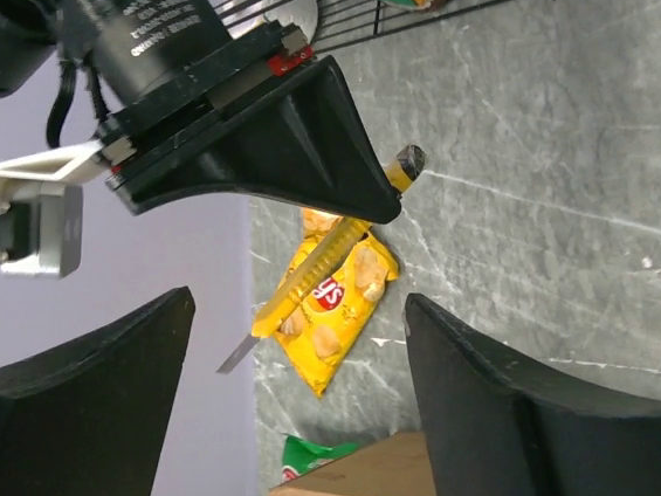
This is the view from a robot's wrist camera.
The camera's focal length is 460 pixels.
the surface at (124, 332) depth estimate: 10.1 cm
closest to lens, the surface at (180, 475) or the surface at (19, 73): The surface at (19, 73)
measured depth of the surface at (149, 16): 16.8 cm
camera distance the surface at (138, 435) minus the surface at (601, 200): -28.2 cm
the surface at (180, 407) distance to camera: 69.6 cm
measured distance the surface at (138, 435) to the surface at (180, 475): 68.0 cm
